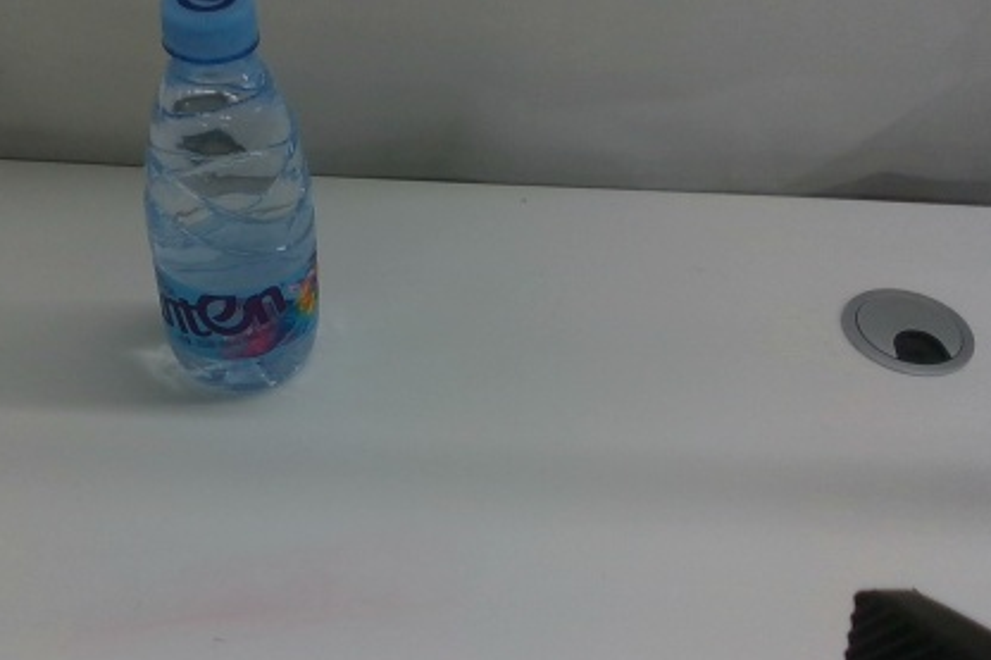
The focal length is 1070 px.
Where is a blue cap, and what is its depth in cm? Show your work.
Position in the image: (206, 5)
Opposite edges: (163, 21), (256, 21)
Apparent size = 256 - 163 = 93 px
True size: about 3.0 cm
Distance from the camera = focal length * true size / apparent size = 1070 * 3.0 / 93 = 34.5 cm
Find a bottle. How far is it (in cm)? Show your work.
Position in the image: (227, 170)
Opposite edges: (146, 193), (308, 177)
Apparent size = sqrt((308 - 146)^2 + (193 - 177)^2) = 163 px
True size: about 6.1 cm
Distance from the camera = focal length * true size / apparent size = 1070 * 6.1 / 163 = 40.0 cm
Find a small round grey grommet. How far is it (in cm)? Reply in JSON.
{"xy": [904, 327], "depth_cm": 48.5}
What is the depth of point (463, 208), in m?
0.546
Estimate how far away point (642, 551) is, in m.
0.401
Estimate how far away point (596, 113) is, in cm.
56.2
